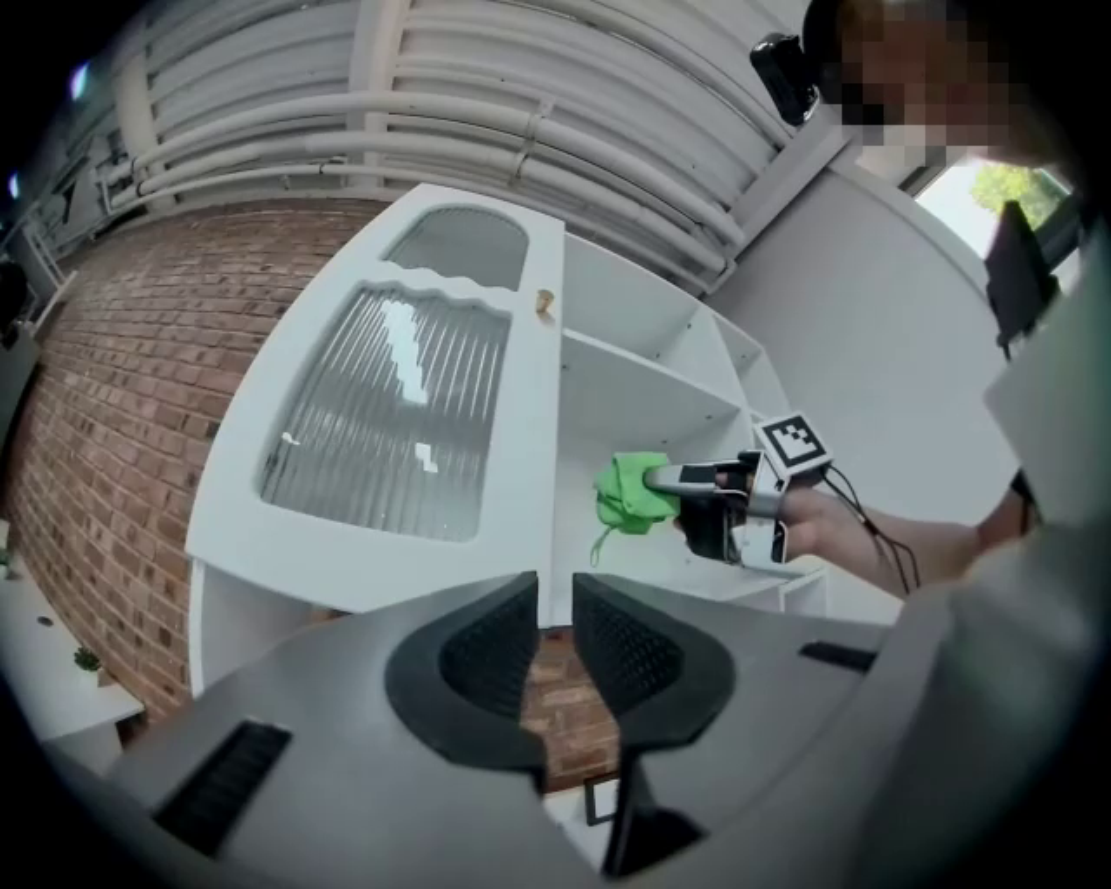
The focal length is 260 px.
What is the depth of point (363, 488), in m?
0.17
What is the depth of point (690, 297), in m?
0.57
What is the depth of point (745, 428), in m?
0.43
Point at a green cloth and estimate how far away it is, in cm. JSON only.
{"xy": [631, 507], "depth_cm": 27.4}
